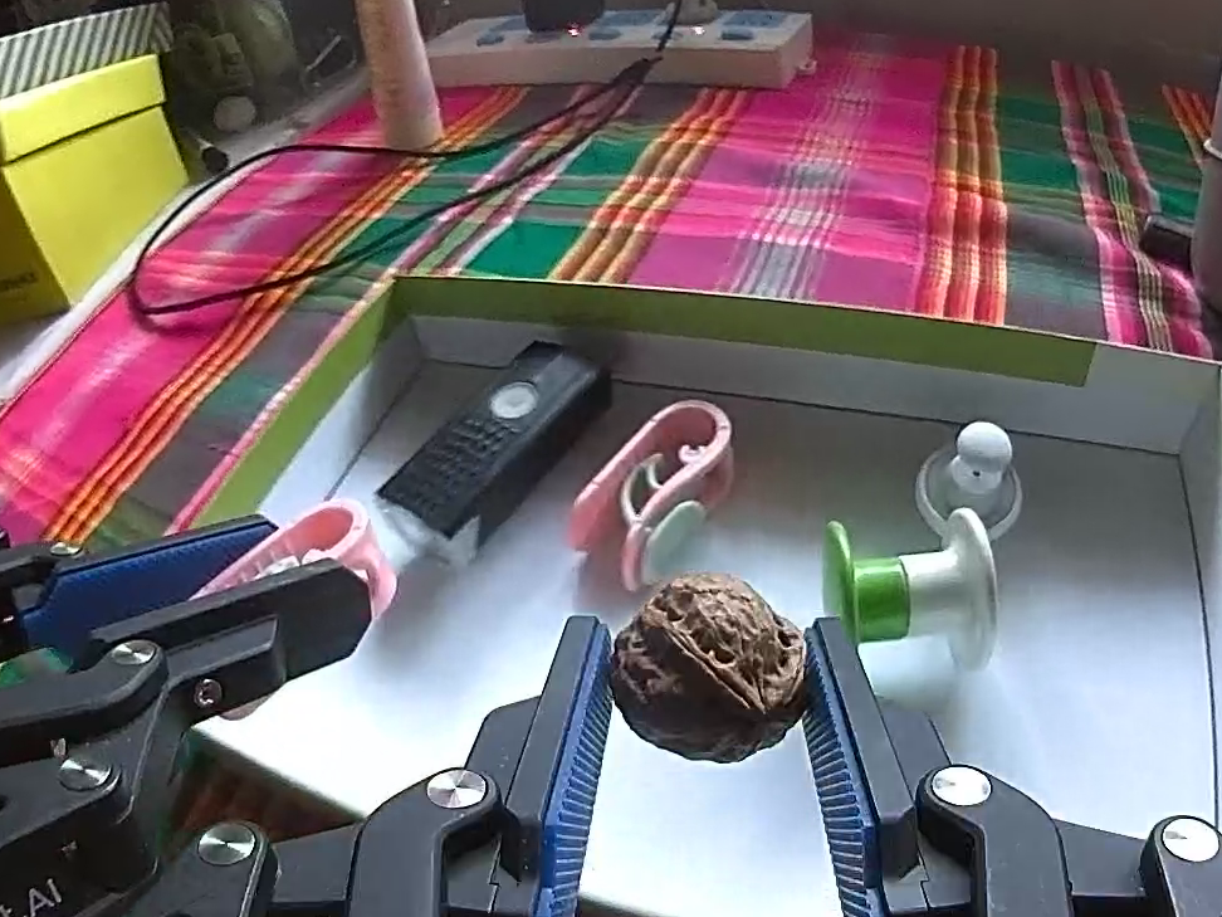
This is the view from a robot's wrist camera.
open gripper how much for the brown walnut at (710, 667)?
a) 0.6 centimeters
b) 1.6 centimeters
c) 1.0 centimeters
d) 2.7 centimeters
d) 2.7 centimeters
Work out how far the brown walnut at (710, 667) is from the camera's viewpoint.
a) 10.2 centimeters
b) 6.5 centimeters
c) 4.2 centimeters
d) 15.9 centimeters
a) 10.2 centimeters
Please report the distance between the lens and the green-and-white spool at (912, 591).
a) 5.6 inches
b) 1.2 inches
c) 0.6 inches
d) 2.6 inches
a) 5.6 inches
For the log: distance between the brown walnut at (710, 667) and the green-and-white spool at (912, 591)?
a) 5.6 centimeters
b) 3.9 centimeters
a) 5.6 centimeters
